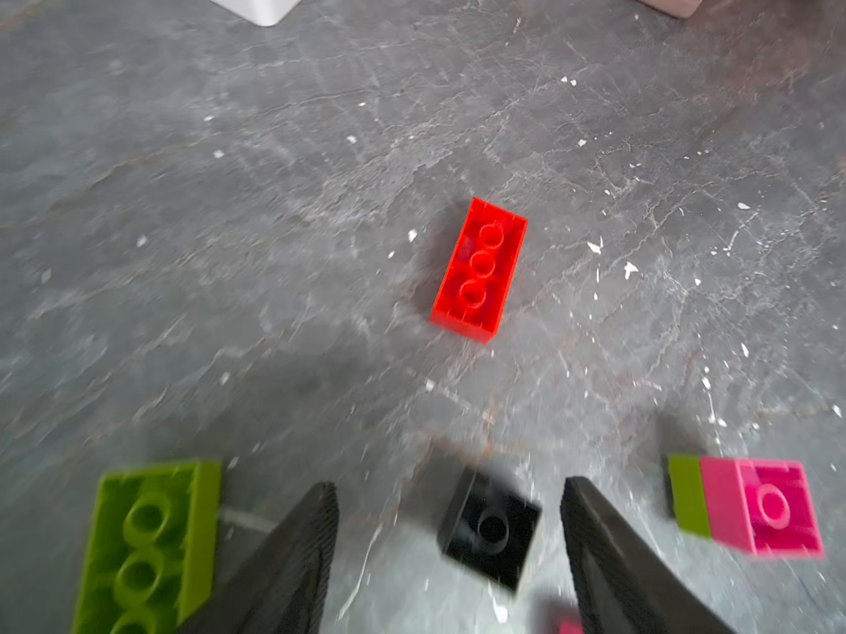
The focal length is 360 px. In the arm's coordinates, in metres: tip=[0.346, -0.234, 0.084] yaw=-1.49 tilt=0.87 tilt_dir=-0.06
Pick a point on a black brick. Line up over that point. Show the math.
Black brick: pixel (490, 529)
Spot straight below the gripper: (426, 486)
Error right in the picture ≈ 0.024 m
Error up in the picture ≈ -0.014 m
Picture right, in the arm's axes = (cos(yaw), sin(yaw)) = (cos(-1.49), sin(-1.49)) = (0.081, -0.997)
Picture up, in the arm's axes = (-sin(yaw), cos(yaw)) = (0.997, 0.081)
Move = error right · picture right + error up · picture up = 0.024 · (0.081, -0.997) + (-0.014) · (0.997, 0.081) = (-0.012, -0.025) m
Goal = tip + move = (0.346, -0.234) + (-0.012, -0.025) = (0.334, -0.259) m
Distance to move = √((-0.012)² + (-0.025)²) = 0.028 m
Lined up before moving (within 0.02 m)? 0.028 ≥ 0.02, so no
